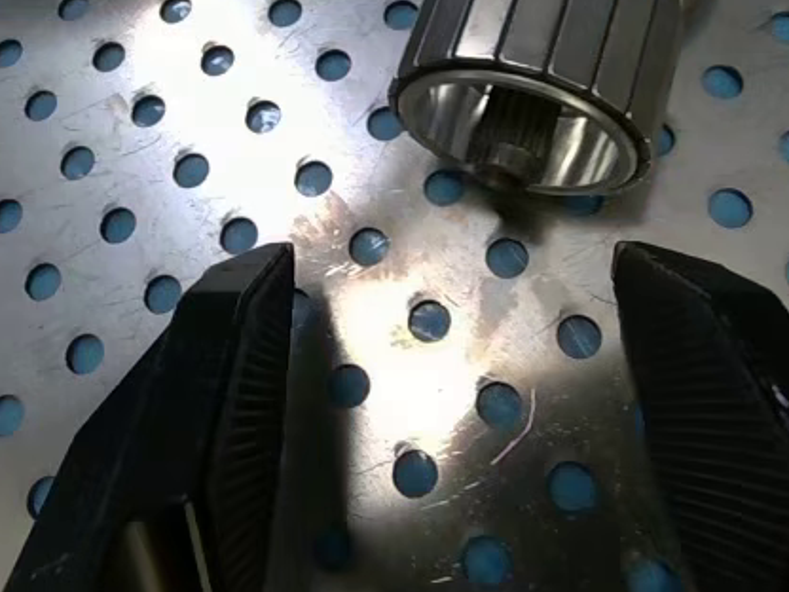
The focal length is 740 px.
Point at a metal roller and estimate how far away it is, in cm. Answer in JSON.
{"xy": [539, 59], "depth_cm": 8.4}
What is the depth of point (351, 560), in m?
0.10
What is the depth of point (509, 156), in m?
0.10
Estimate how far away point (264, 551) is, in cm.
8.8
